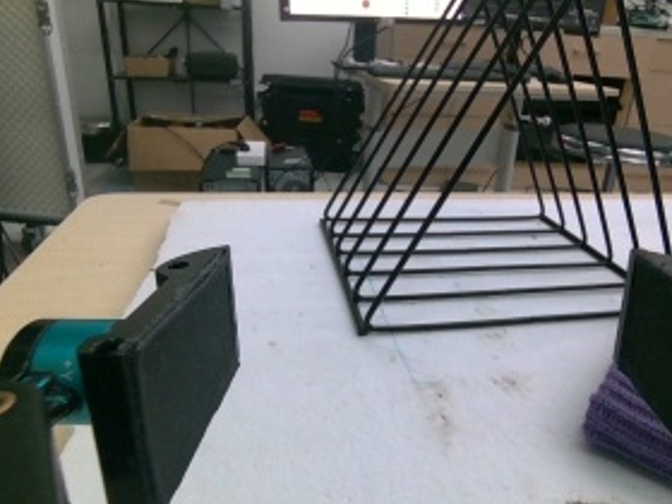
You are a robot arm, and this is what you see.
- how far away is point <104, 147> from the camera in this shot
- 2.9 metres
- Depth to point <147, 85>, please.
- 3.1 metres
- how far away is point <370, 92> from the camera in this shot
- 1.9 metres
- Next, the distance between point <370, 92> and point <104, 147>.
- 1.7 metres
